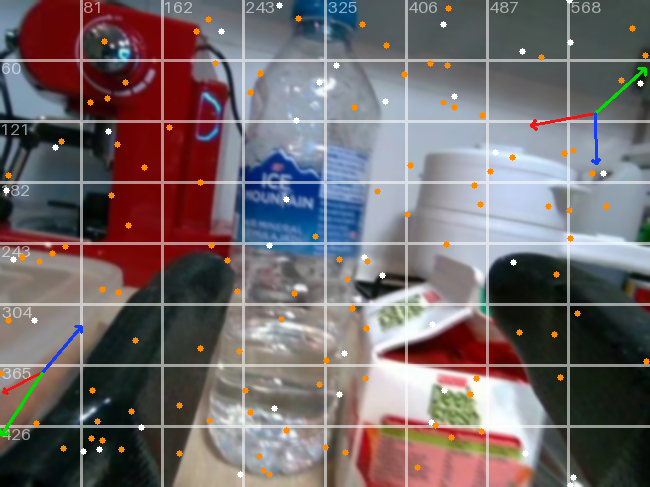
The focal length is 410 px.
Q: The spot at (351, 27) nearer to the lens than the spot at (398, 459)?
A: no
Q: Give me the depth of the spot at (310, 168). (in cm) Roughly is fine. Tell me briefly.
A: 17 centimeters or so.
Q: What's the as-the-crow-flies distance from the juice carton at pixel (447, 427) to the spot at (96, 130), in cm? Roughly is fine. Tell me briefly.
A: Straight line: 50 centimeters.
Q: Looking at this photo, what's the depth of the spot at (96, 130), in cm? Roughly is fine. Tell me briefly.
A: Around 48 centimeters.
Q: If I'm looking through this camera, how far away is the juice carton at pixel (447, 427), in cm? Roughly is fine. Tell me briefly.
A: Depth: 15 centimeters.
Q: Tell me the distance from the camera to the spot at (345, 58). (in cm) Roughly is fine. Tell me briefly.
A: About 18 centimeters.
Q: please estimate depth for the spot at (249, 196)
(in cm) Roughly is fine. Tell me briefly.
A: 17 centimeters from the camera.
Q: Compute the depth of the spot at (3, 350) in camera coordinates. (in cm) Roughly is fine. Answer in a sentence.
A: The camera is 15 centimeters from the spot at (3, 350).
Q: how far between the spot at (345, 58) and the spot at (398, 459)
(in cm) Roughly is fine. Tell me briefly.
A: Roughly 17 centimeters in a straight line.
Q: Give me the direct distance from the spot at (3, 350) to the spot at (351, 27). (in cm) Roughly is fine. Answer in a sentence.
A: I'd say 19 centimeters.
